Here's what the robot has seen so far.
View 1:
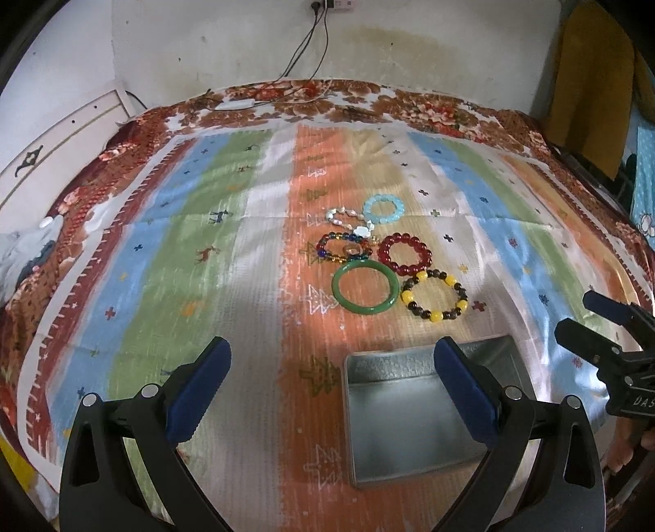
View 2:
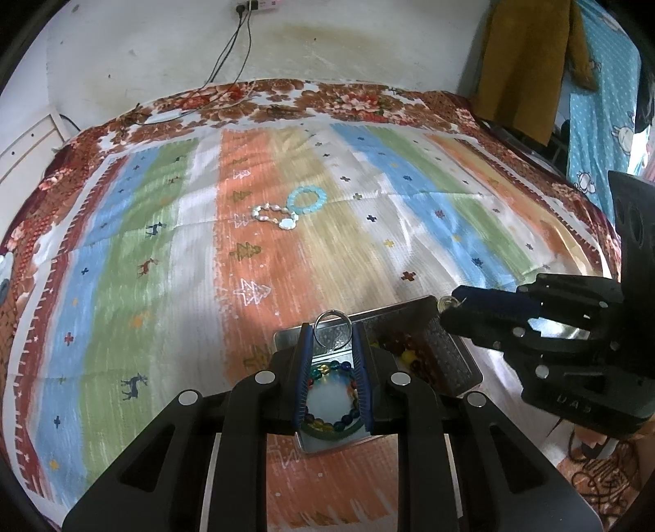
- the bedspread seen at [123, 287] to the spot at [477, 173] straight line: 822 mm
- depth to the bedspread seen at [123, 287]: 239 mm
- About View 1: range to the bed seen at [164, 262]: 279 mm
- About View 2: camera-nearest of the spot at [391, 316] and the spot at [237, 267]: The spot at [391, 316]
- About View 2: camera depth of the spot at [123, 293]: 233 mm
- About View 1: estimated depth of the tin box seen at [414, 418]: 180 mm
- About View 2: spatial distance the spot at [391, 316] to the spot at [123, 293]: 312 mm
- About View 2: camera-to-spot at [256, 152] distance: 490 mm
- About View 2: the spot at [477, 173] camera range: 593 mm
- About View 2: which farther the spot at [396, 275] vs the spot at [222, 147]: The spot at [222, 147]
